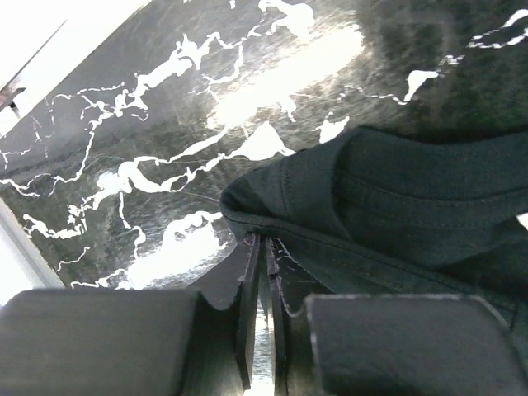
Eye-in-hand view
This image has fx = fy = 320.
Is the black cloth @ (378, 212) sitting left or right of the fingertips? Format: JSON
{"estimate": "right"}
